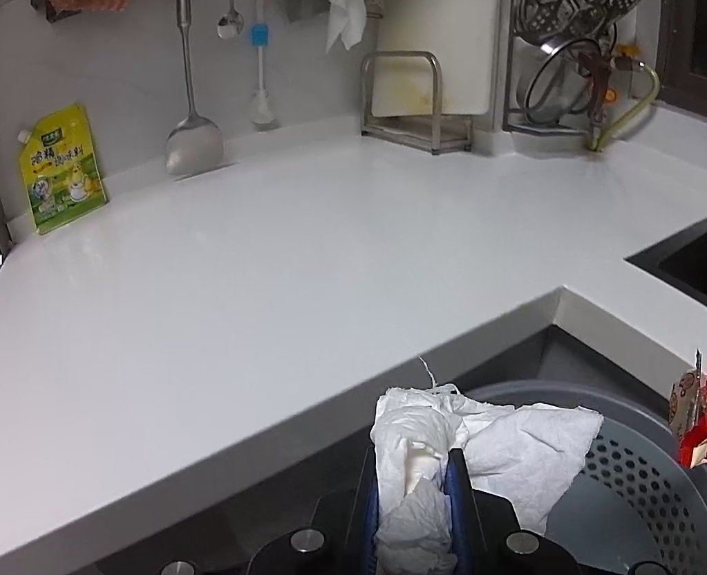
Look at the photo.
1. Which sits in front relative to the camera, the crumpled white paper towel at (518, 444) or the white L-shaped counter at (275, 277)?
the crumpled white paper towel
2. I'd like the distance from the camera to the point at (475, 376). Use inches.
11.5 in
3. closest to cam between the point at (285, 443) and the grey perforated trash bin at (642, 485)?
the point at (285, 443)
4. Tell me the distance from the camera to the point at (529, 7). Use inches.
19.2 in
